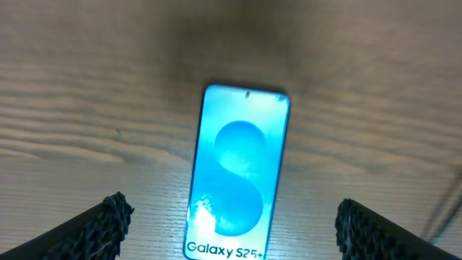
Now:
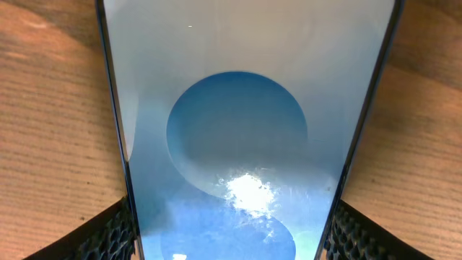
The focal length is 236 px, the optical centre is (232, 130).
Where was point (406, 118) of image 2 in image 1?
[297, 165]
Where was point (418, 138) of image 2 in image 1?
[305, 173]
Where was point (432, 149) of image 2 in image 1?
[313, 176]
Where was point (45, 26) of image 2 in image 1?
[168, 154]
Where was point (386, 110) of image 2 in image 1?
[289, 164]
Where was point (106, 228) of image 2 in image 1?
on the gripper
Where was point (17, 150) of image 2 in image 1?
[148, 204]
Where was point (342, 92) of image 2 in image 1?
[269, 160]
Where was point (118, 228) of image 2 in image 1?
on the gripper
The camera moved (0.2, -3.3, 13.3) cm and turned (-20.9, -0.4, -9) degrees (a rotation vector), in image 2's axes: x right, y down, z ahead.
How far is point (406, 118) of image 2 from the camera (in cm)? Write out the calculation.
Match in image 1: (297, 165)
Lens distortion: small
Without the rotation = (297, 165) rotated by (20.9, 0.4, 9) degrees = (300, 88)
Disparity in x = 300 - 406 = -106 px
Pixels from centre = 300 - 232 = 68 px
Depth = (focal length × move right - pixels from centre × move ahead) / disparity = (236 × 0.2 - 68 × 13.3) / (-106) = (47.2 - 904.4) / (-106) = -857.2 / (-106) = 8.1 cm
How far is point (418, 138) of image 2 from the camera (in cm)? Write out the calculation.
Match in image 1: (305, 173)
Lens distortion: small
Without the rotation = (305, 173) rotated by (20.9, 0.4, 9) degrees = (305, 97)
Disparity in x = 305 - 418 = -113 px
Pixels from centre = 305 - 232 = 73 px
Depth = (focal length × move right - pixels from centre × move ahead) / disparity = (236 × 0.2 - 73 × 13.3) / (-113) = (47.2 - 970.9) / (-113) = -923.7 / (-113) = 8.2 cm
